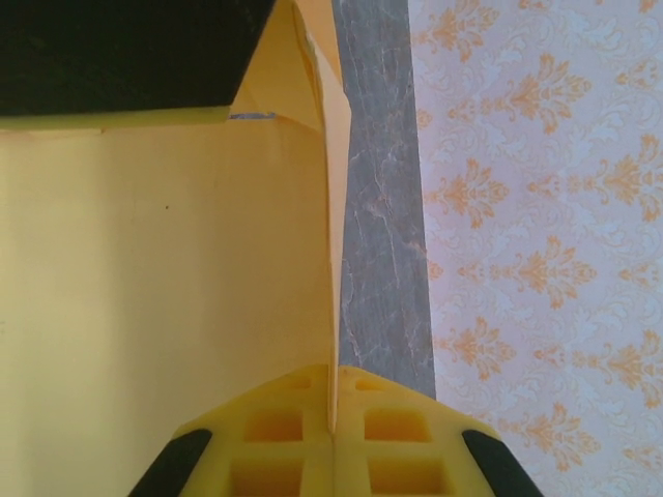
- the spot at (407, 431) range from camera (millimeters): 71
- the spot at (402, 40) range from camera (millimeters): 329
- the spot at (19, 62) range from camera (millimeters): 46
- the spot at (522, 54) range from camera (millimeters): 319
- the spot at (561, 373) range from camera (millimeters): 336
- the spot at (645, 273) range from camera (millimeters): 293
